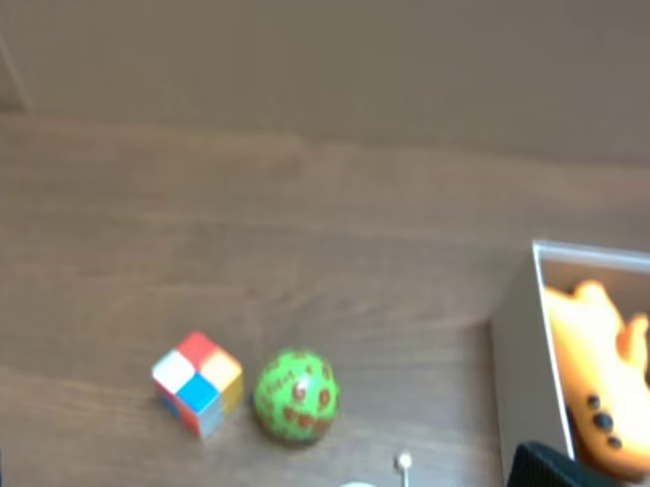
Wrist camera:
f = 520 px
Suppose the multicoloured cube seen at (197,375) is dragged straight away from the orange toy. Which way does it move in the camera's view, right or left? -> Left.
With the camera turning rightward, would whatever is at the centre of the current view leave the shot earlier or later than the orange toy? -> Earlier.
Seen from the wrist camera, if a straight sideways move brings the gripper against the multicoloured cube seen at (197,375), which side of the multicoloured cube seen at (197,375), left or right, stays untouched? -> Left.
